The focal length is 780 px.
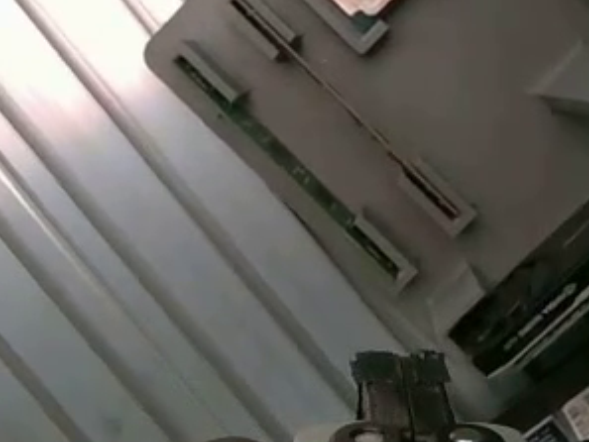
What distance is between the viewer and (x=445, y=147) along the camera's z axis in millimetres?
353

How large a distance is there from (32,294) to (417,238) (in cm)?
18.8

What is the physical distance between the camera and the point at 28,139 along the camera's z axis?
0.382m

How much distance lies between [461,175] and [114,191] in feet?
0.540

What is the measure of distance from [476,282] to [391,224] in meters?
0.048

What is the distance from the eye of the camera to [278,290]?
38.3 cm

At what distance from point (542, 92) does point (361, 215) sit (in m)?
0.099

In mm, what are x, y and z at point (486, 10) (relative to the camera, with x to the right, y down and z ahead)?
(87, -95, 339)

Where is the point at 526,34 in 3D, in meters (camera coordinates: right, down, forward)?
(0.105, -0.084, 0.340)

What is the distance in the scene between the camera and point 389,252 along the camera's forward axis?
0.345 metres

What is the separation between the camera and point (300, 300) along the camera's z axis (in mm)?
382

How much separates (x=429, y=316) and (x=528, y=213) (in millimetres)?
67

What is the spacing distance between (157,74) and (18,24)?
0.072m

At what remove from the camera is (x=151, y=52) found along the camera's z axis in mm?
361

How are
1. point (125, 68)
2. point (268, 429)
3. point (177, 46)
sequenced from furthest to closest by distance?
point (268, 429) > point (125, 68) > point (177, 46)

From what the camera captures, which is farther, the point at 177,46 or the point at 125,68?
the point at 125,68

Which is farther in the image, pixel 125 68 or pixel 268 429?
pixel 268 429

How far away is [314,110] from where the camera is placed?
35.6cm

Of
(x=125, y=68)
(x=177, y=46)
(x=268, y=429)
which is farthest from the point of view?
(x=268, y=429)

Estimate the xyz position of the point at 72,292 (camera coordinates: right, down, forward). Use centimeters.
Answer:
(-10.7, 3.3, 39.4)

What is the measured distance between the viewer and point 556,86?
33.0 cm

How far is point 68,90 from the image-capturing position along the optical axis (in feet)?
1.230

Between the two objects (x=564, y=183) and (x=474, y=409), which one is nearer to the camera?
(x=564, y=183)
